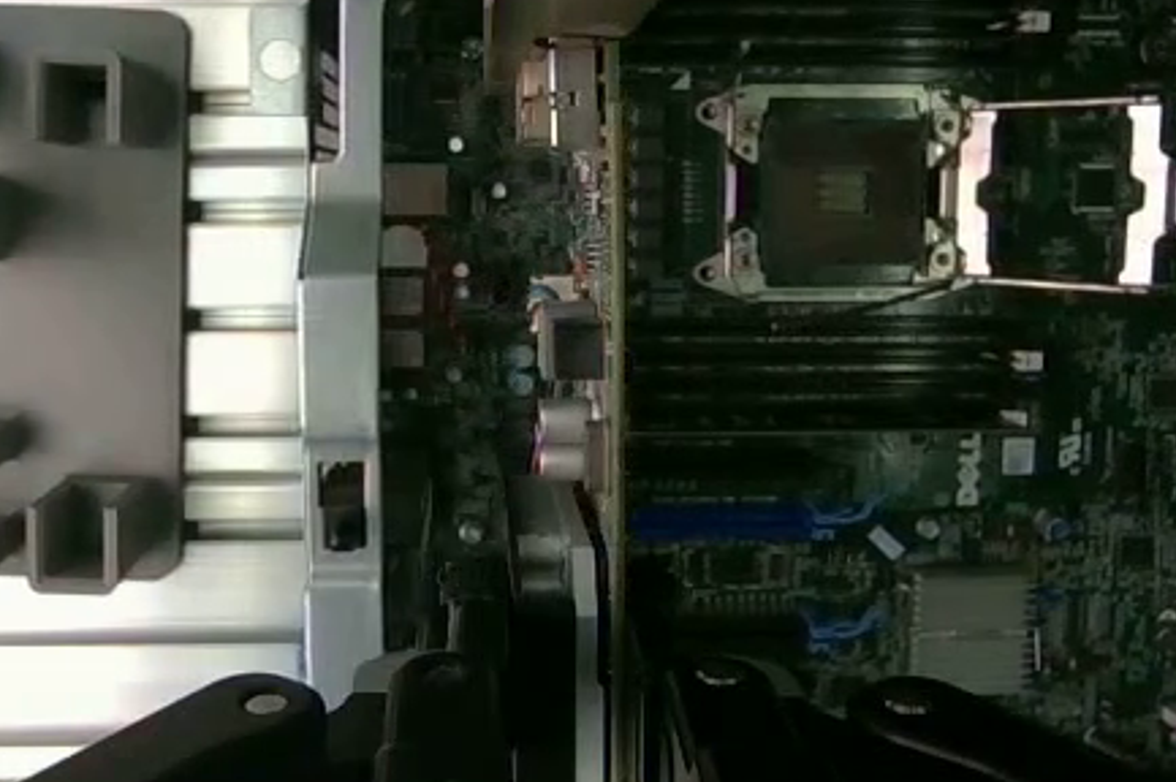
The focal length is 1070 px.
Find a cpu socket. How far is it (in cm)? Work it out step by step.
Position in the image: (840, 177)
Edge pixels: (726, 192), (954, 192)
Size in the image = 954 - 726 = 228 px
True size ~ 7.9 cm
Distance from the camera = focal length * true size / size in the image = 1070 * 7.9 / 228 = 37.1 cm
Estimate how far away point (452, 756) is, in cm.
9.2
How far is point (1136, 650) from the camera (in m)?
0.391
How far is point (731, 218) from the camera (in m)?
0.371
